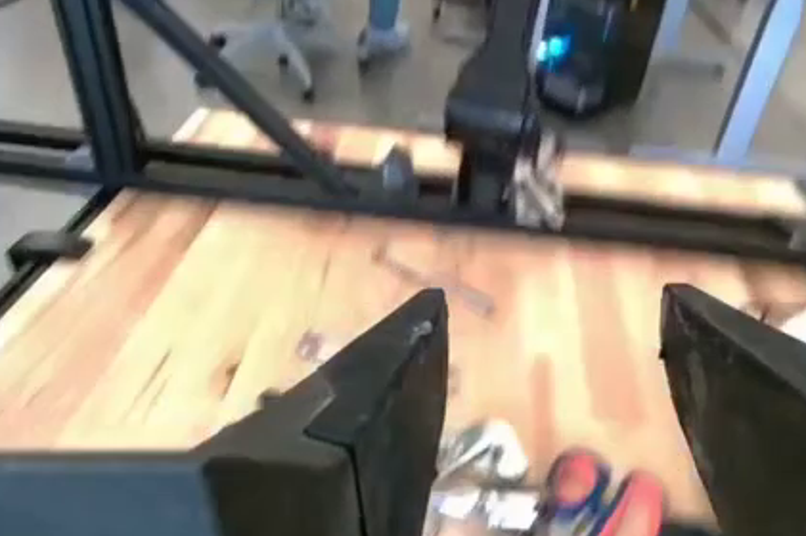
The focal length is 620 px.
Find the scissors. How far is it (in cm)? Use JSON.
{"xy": [602, 533], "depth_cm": 38.1}
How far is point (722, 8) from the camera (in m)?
3.578
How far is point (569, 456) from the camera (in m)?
0.426
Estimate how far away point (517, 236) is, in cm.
63.1
